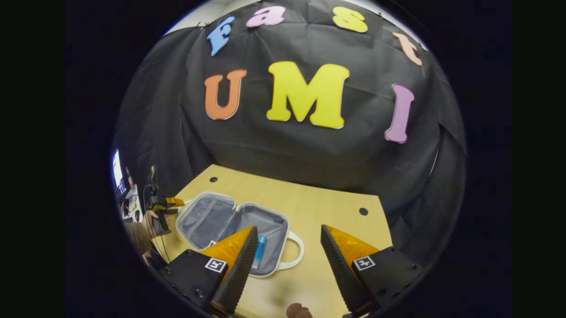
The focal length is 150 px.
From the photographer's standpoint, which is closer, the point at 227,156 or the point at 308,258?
the point at 308,258

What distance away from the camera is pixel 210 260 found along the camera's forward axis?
0.231 feet

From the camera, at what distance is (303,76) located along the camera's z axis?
0.537 meters

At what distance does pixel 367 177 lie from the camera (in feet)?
2.102

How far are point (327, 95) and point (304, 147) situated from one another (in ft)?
0.958

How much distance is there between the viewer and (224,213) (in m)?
0.551

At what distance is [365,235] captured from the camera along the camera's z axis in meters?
0.442

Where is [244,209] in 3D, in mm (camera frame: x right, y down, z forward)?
(-164, 241, 572)

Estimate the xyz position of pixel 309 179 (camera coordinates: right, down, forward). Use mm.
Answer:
(140, 125, 752)

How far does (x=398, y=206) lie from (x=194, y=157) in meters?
1.447

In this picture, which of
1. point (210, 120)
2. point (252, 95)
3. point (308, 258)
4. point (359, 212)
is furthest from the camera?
point (210, 120)

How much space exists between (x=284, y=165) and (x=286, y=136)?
17.5 cm

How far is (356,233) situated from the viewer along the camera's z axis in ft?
1.491

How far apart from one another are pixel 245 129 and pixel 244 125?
2.5 cm

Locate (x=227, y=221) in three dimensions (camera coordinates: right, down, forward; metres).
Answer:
(-0.225, 0.283, 0.504)

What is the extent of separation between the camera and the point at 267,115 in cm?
66.6

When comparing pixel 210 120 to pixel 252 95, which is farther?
pixel 210 120

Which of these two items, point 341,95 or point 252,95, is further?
point 252,95

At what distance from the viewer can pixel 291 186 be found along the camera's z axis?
28.89 inches

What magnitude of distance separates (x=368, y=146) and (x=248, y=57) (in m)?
0.774

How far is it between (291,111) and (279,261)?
66.7cm

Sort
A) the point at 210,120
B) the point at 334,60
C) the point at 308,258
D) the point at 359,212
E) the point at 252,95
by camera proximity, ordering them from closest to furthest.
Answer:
the point at 308,258 < the point at 334,60 < the point at 359,212 < the point at 252,95 < the point at 210,120

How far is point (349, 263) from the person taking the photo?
71 mm
